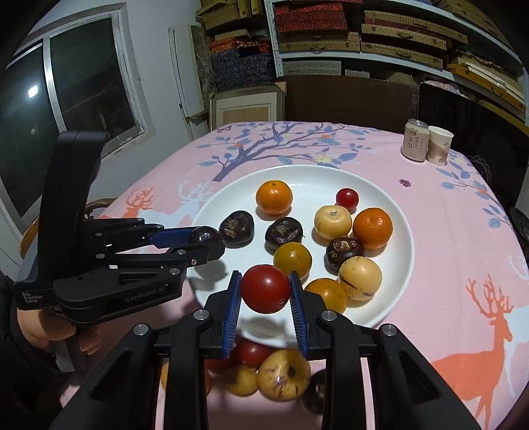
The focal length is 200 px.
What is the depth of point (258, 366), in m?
0.132
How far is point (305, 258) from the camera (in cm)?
18.1
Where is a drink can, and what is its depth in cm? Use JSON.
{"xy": [414, 140], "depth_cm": 33.5}
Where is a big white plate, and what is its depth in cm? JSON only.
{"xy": [393, 297], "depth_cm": 13.9}
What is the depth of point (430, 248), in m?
0.200
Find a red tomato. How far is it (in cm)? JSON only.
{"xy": [264, 288], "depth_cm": 10.5}
